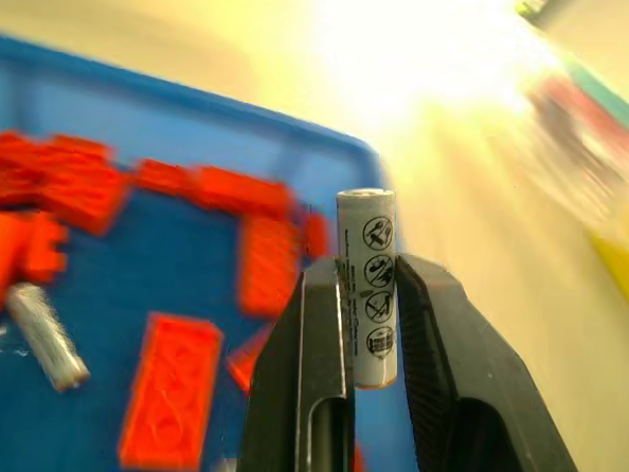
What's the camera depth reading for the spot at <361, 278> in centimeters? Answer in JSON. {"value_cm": 10}
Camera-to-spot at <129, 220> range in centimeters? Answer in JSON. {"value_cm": 21}
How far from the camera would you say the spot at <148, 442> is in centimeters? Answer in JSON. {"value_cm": 15}
